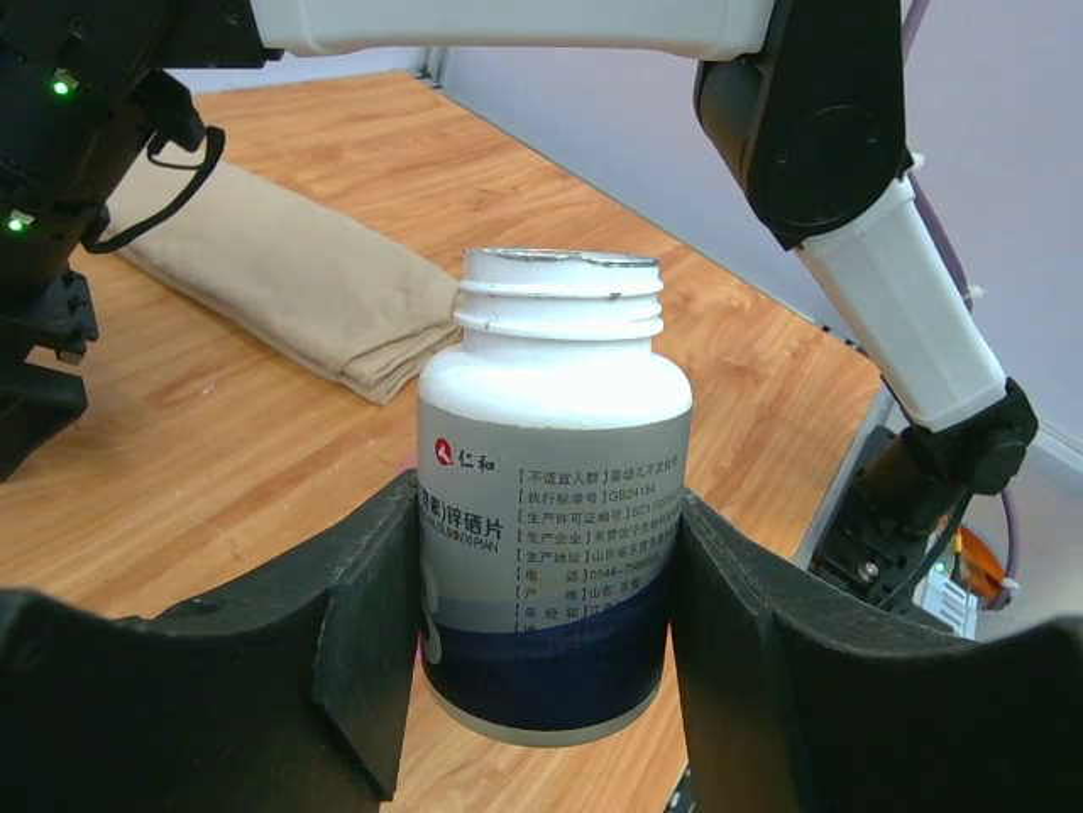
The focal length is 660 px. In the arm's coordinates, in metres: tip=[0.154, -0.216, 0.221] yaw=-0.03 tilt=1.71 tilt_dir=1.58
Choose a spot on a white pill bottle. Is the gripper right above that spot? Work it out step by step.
White pill bottle: pixel (554, 422)
Spot straight below the gripper: (548, 494)
Offset right in the picture ≈ -0.011 m
Offset up in the picture ≈ -0.025 m (measured parallel to the ground, though from here the point appears above the landing spot)
Picture right, in the arm's axes = (cos(yaw), sin(yaw)) = (cos(-0.03), sin(-0.03)) = (1.000, -0.030)
Picture up, in the arm's axes = (-sin(yaw), cos(yaw)) = (0.030, 1.000)
Move = offset right × picture right + offset up × picture up = -0.011 × (1.000, -0.030) + (-0.025) × (0.030, 1.000) = (-0.012, -0.025) m
New position = tip + move = (0.154, -0.216) + (-0.012, -0.025) = (0.142, -0.241) m
Length of the move = √((-0.012)² + (-0.025)²) = 0.028 m
Lined up (within 0.02 m)? 0.028 ≥ 0.02, so no
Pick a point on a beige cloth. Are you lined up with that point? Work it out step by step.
Beige cloth: pixel (307, 278)
Spot straight below the gripper: (548, 494)
Offset right in the picture ≈ -0.135 m
Offset up in the picture ≈ 0.311 m
Picture right, in the arm's axes = (cos(yaw), sin(yaw)) = (cos(-0.03), sin(-0.03)) = (1.000, -0.030)
Picture up, in the arm's axes = (-sin(yaw), cos(yaw)) = (0.030, 1.000)
Move = offset right × picture right + offset up × picture up = -0.135 × (1.000, -0.030) + 0.311 × (0.030, 1.000) = (-0.126, 0.315) m
New position = tip + move = (0.154, -0.216) + (-0.126, 0.315) = (0.028, 0.099) m
Length of the move = √((-0.126)² + 0.315²) = 0.339 m
Lined up (within 0.02 m)? 0.339 ≥ 0.02, so no
